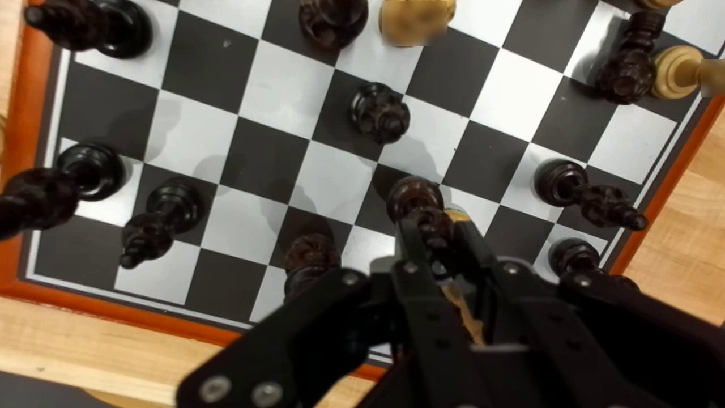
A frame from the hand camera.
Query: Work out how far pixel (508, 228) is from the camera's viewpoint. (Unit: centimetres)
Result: 25.4 centimetres.
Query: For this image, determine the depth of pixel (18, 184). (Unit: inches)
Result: 6.4 inches.
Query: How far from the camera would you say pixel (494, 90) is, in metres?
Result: 0.226 metres.
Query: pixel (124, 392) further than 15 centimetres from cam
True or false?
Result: True.
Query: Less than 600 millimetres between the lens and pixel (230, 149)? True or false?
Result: True.
